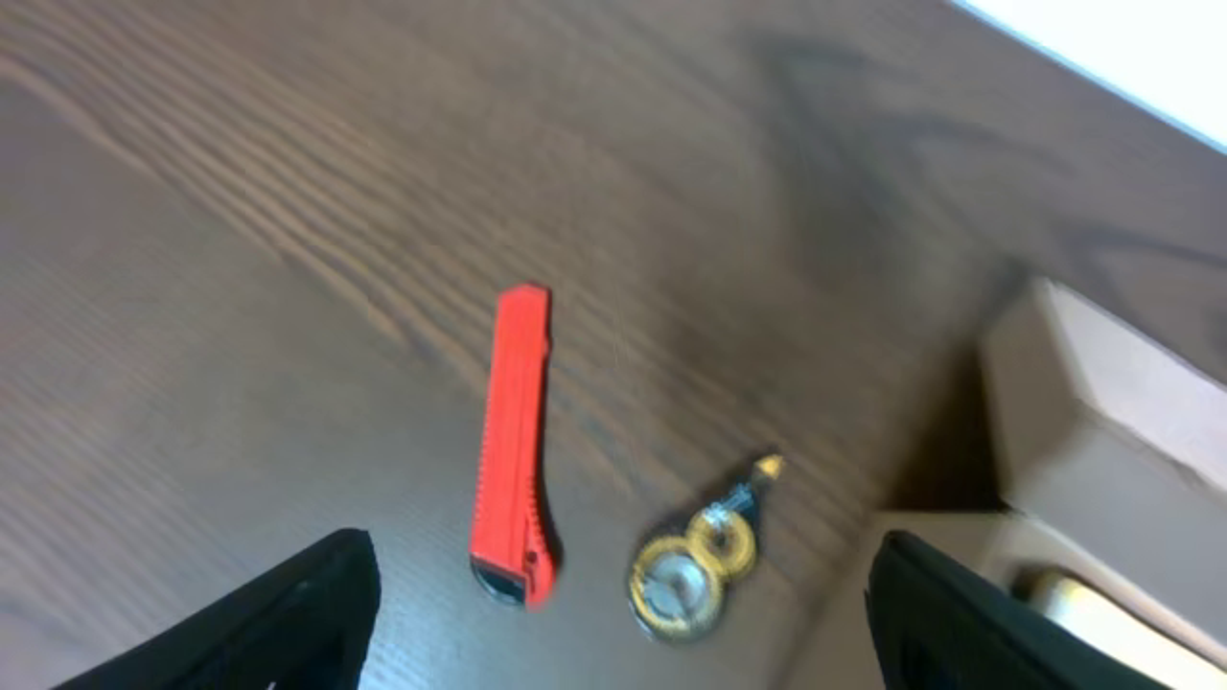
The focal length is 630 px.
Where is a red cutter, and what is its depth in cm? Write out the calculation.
Position in the image: (509, 549)
Opposite edges: (507, 292), (513, 602)
Apparent span = sqrt((513 - 507)**2 + (602 - 292)**2) = 310 px
True span ~ 14.2 cm
Depth = focal length * true span / apparent span = 630 * 14.2 / 310 = 28.9 cm
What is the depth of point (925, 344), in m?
0.319
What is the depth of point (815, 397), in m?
0.309
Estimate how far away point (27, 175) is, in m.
0.315
